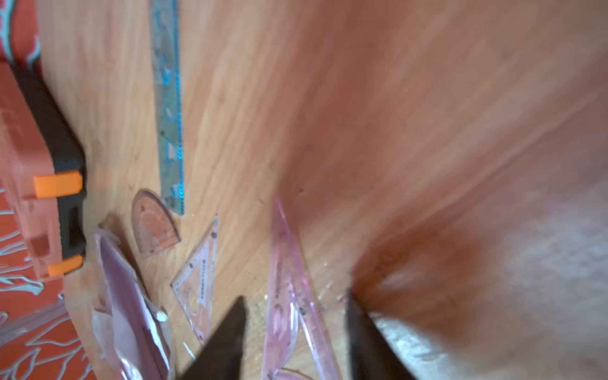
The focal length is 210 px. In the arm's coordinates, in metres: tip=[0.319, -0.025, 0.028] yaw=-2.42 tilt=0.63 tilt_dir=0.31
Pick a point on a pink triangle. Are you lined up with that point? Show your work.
Pink triangle: at (289, 295)
Spot straight below the gripper: (315, 286)
Gap right in the picture ≈ -0.016 m
Gap up in the picture ≈ -0.012 m
Picture right, in the arm's axes = (cos(yaw), sin(yaw)) = (cos(-2.42), sin(-2.42)) = (-0.751, -0.661)
Picture up, in the arm's axes = (-sin(yaw), cos(yaw)) = (0.661, -0.751)
Move = gap right · picture right + gap up · picture up = -0.016 · (-0.751, -0.661) + (-0.012) · (0.661, -0.751) = (0.004, 0.020) m
Target = tip + move = (0.319, -0.025) + (0.004, 0.020) = (0.323, -0.005) m
Distance to move = √(0.004² + 0.020²) = 0.02040 m
Lined up (within 0.02 m)? 0.02040 ≥ 0.02, so no
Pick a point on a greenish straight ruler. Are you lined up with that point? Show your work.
Greenish straight ruler: at (169, 109)
Spot straight below the gripper: (315, 286)
Gap right in the picture ≈ -0.115 m
Gap up in the picture ≈ 0.085 m
Picture right, in the arm's axes = (cos(yaw), sin(yaw)) = (cos(-2.42), sin(-2.42)) = (-0.751, -0.661)
Picture up, in the arm's axes = (-sin(yaw), cos(yaw)) = (0.661, -0.751)
Move = gap right · picture right + gap up · picture up = -0.115 · (-0.751, -0.661) + 0.085 · (0.661, -0.751) = (0.143, 0.012) m
Target = tip + move = (0.319, -0.025) + (0.143, 0.012) = (0.462, -0.013) m
Distance to move = √(0.143² + 0.012²) = 0.144 m
Lined up (within 0.02 m)? 0.144 ≥ 0.02, so no
